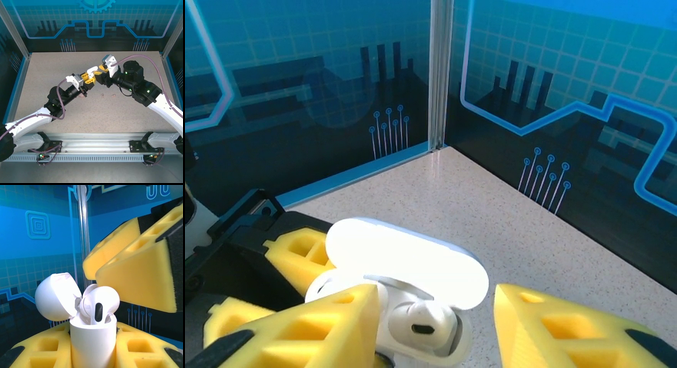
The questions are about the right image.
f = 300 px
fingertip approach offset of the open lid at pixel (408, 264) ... 1.5 centimetres
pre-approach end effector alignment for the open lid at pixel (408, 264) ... 1.0 centimetres to the left, 0.1 centimetres up
